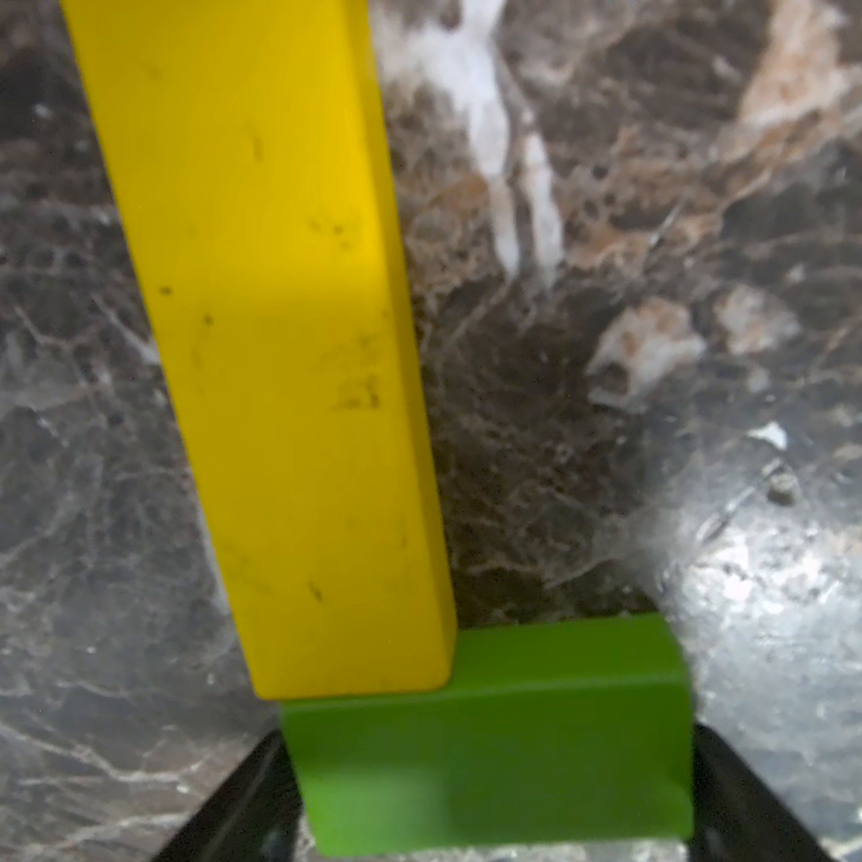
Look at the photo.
* **lateral correction for the yellow block located at (311, 241):** Left.
* **the short green block located at (544, 751) lateral displacement:** Right 0.01 m.
